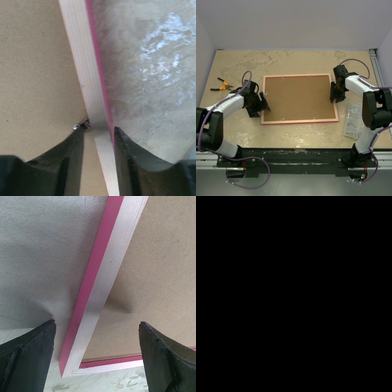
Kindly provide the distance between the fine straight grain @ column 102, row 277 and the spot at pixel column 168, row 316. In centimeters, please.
Just about 10.9 cm.
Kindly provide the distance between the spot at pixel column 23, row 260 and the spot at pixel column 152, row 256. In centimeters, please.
Just about 9.4 cm.
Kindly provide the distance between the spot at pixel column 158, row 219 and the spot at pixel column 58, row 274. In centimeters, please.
Just about 8.0 cm.
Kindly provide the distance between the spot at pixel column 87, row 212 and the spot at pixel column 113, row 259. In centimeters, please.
Just about 3.3 cm.
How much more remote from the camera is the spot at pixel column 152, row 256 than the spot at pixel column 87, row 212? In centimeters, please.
The spot at pixel column 152, row 256 is 3.1 cm farther back.
